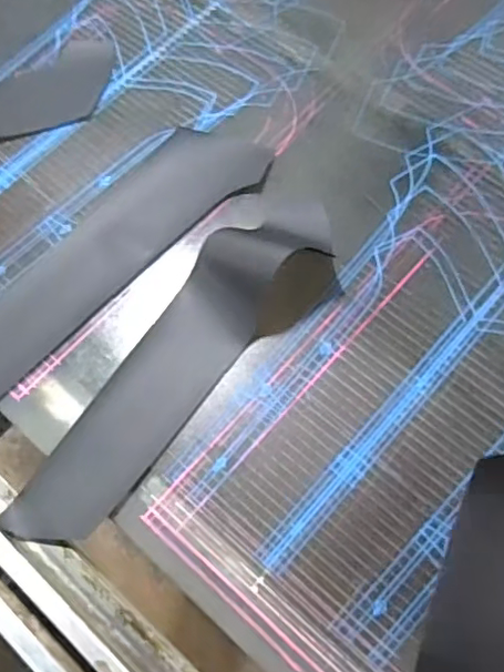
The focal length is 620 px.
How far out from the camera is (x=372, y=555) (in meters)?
0.534

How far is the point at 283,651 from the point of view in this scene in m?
0.502

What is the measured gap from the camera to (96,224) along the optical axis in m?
0.673

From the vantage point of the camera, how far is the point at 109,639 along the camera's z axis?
494 mm

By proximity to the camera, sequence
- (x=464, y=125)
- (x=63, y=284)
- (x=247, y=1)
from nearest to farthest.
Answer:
(x=63, y=284), (x=464, y=125), (x=247, y=1)

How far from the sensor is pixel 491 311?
0.631 metres

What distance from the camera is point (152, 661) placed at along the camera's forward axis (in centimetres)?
48.7

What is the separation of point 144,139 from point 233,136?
0.330 ft

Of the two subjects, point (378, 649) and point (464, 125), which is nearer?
point (378, 649)

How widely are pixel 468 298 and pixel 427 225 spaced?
3.60 inches

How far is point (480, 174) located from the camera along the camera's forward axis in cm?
70.2

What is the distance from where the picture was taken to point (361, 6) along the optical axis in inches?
31.67

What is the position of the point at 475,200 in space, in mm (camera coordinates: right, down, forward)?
(238, -143, 688)

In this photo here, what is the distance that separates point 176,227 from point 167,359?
0.523ft

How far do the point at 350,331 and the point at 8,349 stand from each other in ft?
1.120

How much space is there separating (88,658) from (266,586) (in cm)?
15.6

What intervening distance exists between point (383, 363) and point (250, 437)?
14.9 centimetres

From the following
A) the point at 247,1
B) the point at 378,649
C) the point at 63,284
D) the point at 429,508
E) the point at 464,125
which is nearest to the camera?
the point at 378,649

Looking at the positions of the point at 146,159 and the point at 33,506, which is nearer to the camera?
the point at 33,506

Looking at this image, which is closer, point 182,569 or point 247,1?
point 182,569

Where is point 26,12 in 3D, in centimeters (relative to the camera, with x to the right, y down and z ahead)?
(-28.8, -40.7, 80.0)

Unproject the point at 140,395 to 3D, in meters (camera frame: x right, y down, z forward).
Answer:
(-0.108, 0.058, 0.584)

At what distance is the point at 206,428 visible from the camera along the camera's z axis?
22.81 inches
